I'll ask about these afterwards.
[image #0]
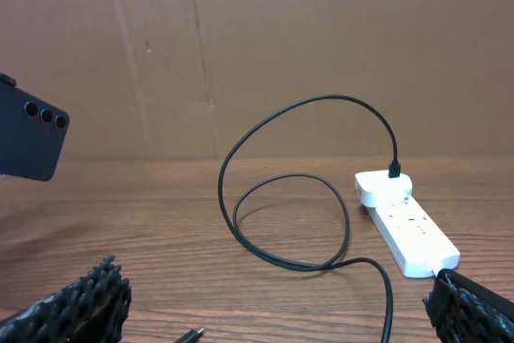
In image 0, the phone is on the left.
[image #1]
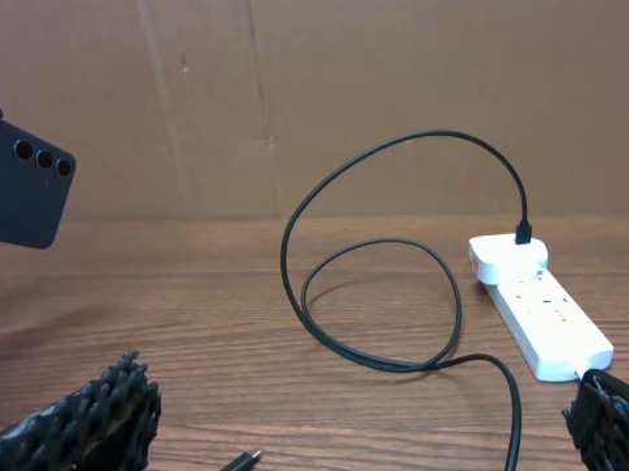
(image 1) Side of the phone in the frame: left.
